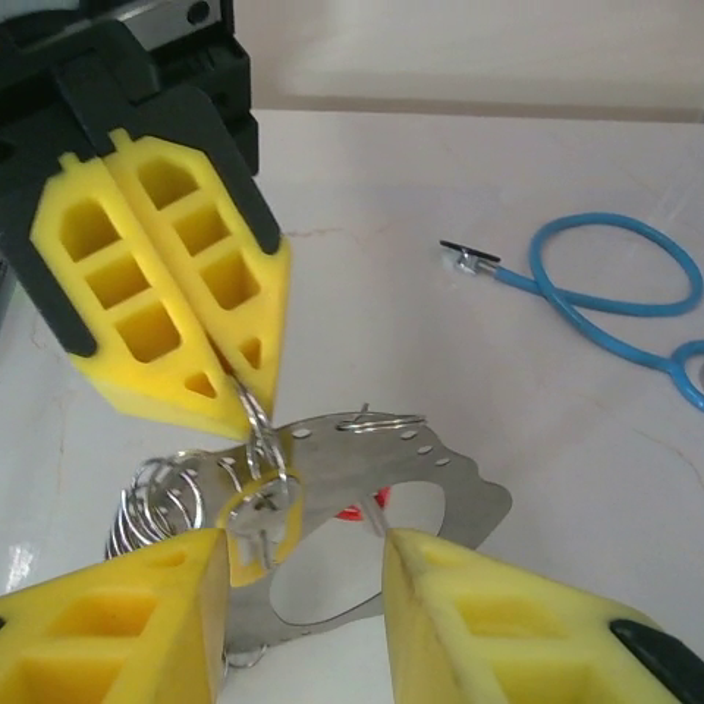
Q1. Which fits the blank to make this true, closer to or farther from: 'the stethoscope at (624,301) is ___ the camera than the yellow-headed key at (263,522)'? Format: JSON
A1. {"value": "farther from"}

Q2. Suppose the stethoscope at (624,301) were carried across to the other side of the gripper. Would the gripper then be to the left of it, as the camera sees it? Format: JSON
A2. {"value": "no"}

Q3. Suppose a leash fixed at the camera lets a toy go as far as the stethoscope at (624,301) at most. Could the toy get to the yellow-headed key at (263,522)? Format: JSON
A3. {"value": "yes"}

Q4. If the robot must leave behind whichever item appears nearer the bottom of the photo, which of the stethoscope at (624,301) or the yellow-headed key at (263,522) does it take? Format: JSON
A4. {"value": "the stethoscope"}

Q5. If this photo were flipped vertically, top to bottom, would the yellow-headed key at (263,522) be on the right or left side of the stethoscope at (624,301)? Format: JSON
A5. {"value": "left"}

